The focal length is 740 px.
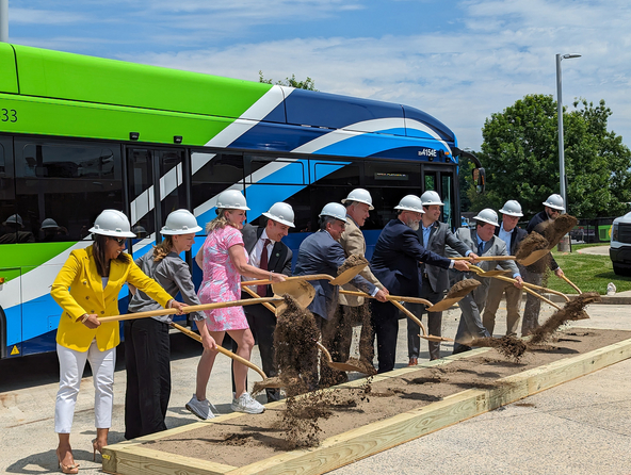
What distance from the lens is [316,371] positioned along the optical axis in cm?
603

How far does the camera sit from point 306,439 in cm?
512

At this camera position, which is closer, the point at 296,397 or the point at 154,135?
the point at 296,397

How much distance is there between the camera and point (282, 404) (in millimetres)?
6346

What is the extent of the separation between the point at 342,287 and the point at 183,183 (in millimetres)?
2775

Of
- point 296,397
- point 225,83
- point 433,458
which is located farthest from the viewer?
point 225,83

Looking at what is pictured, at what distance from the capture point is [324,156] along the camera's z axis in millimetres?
11131

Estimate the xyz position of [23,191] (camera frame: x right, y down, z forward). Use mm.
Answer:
(-3042, -484, 7683)

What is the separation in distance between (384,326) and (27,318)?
3.74 m

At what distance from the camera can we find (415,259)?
7.78 metres

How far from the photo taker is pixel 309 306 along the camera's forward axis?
6.81 metres

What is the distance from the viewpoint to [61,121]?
802 centimetres

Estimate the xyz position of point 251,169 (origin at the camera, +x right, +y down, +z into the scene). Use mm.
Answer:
(-875, -918, 9984)

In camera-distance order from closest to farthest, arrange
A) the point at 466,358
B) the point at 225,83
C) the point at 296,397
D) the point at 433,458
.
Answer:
the point at 433,458 < the point at 296,397 < the point at 466,358 < the point at 225,83

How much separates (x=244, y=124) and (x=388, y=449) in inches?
225

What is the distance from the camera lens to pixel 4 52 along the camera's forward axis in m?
7.62

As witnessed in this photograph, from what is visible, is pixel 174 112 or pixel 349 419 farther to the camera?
pixel 174 112

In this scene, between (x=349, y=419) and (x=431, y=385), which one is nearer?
(x=349, y=419)

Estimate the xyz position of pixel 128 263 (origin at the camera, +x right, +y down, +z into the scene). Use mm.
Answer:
(-1350, 188, 5315)

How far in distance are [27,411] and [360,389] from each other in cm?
320

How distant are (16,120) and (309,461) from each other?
496 cm

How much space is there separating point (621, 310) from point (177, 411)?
32.9 feet

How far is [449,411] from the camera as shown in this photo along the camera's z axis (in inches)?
240
